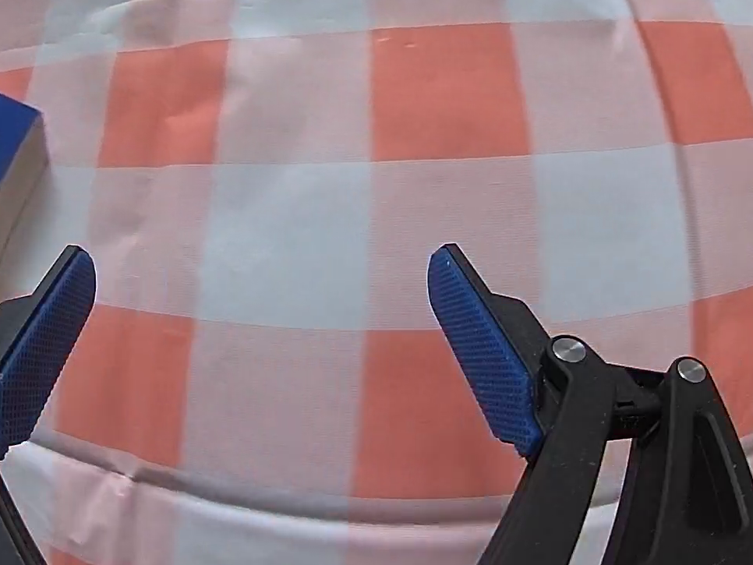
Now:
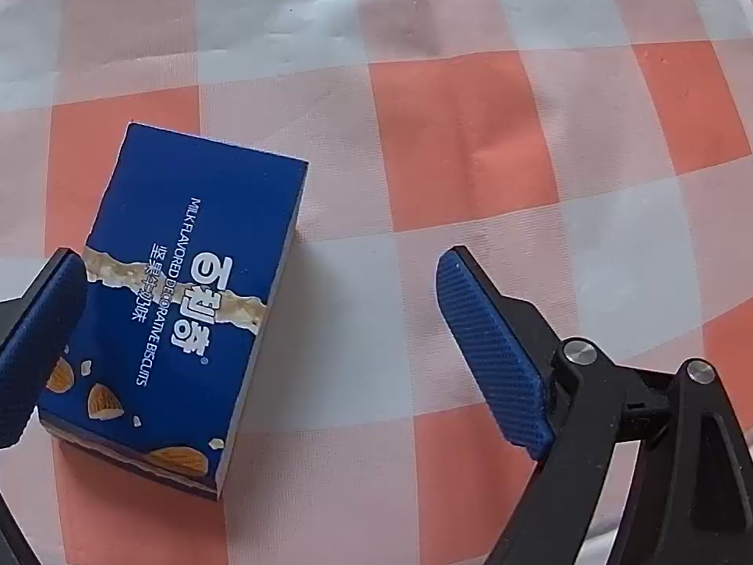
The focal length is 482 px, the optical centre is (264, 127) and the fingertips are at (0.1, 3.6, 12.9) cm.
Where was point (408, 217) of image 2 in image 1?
[107, 158]
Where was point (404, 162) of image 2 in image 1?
[117, 120]
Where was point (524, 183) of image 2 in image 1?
[190, 144]
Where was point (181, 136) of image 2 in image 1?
[0, 95]
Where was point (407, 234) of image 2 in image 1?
[103, 170]
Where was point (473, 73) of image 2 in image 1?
[185, 58]
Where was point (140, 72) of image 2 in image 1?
[10, 57]
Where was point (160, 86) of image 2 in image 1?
[16, 66]
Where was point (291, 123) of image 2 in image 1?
[66, 90]
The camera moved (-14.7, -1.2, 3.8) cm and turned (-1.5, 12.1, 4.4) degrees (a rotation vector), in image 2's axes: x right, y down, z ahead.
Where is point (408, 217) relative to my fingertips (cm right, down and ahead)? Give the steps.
In image 1: (107, 158)
Lens distortion: small
Corrected for the turn = (107, 158) rotated by (1.5, -12.1, -4.4) degrees = (-13, 165)
Shift in x = -13 - 408 = -421 px
Pixels from centre = -13 - 264 = -277 px
Depth = (focal length · move right - pixels from centre · move ahead) / shift = (482 · (-14.7) - (-277) · 3.8) / (-421) = (-7085.4 - (-1052.6)) / (-421) = -6032.8 / (-421) = 14.3 cm
Right of the camera ≈ 4.5 cm
Down from the camera ≈ 2.8 cm
From the fingertips = (right, down, depth) - fingertips = (4.5, 2.8, 14.3) - (0.1, 3.6, 12.9) = (4.4, -0.8, 1.4) cm
Is that point where the fingertips would close? no
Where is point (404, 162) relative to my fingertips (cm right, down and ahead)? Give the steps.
In image 1: (117, 120)
Lens distortion: small
Corrected for the turn = (117, 120) rotated by (1.5, -12.1, -4.4) degrees = (-4, 123)
Shift in x = -4 - 404 = -408 px
Pixels from centre = -4 - 264 = -268 px
Depth = (focal length · move right - pixels from centre · move ahead) / shift = (482 · (-14.7) - (-268) · 3.8) / (-408) = (-7085.4 - (-1018.4)) / (-408) = -6067 / (-408) = 14.9 cm
Right of the camera ≈ 4.5 cm
Down from the camera ≈ 1.1 cm
From the fingertips = (right, down, depth) - fingertips = (4.5, 1.1, 14.9) - (0.1, 3.6, 12.9) = (4.4, -2.5, 2.0) cm
Is that point where the fingertips would close? no
